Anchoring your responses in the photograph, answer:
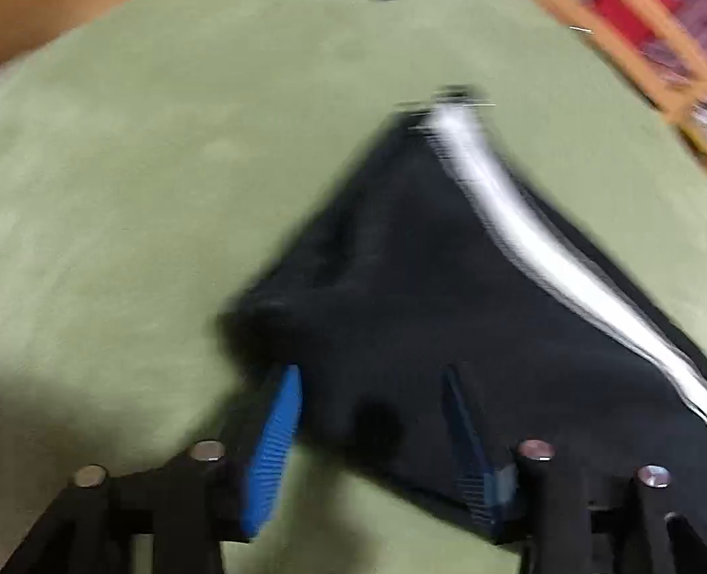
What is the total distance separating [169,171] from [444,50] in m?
0.333

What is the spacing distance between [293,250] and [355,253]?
27 mm

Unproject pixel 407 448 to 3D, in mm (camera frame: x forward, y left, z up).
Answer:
(143, -19, -60)

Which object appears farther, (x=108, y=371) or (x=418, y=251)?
(x=418, y=251)

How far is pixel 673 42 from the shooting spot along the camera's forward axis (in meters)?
0.655

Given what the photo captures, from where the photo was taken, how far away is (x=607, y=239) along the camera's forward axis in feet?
1.069

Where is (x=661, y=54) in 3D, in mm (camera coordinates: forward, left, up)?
(1483, -1666, 1249)

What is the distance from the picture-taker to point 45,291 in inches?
4.40

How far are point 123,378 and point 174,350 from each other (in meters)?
0.020

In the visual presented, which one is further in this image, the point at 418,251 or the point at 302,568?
the point at 418,251

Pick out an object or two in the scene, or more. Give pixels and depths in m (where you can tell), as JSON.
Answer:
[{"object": "pants", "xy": [444, 271]}, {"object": "blanket", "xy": [143, 172], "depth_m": 0.152}]

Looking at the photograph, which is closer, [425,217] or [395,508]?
[395,508]

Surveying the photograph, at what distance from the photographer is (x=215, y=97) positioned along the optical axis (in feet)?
0.635

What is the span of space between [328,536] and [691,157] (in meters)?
1.285

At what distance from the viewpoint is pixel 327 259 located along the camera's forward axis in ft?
0.562

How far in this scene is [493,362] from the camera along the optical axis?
7.22 inches

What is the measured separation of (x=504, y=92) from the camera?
1.244 feet

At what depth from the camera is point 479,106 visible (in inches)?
12.92
